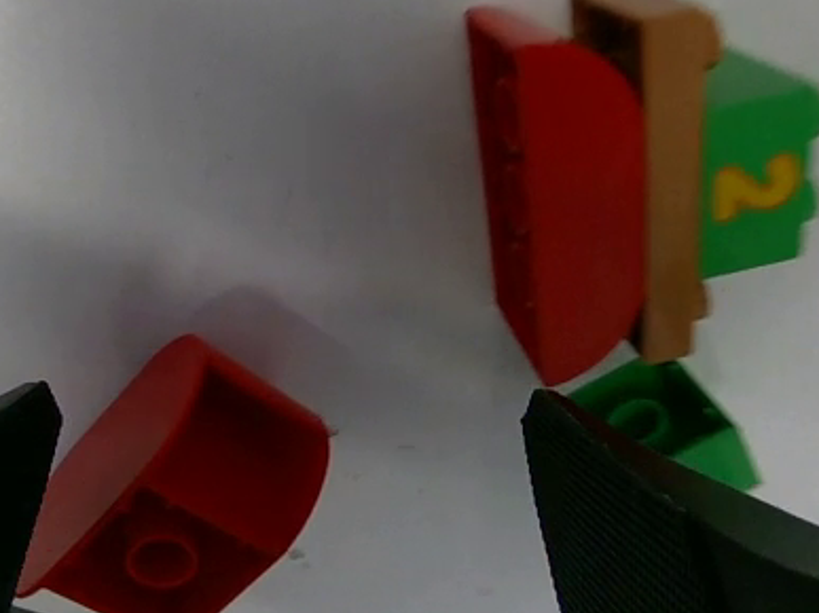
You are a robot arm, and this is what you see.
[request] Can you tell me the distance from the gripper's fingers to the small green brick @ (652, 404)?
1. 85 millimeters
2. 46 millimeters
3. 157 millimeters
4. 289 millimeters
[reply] 1
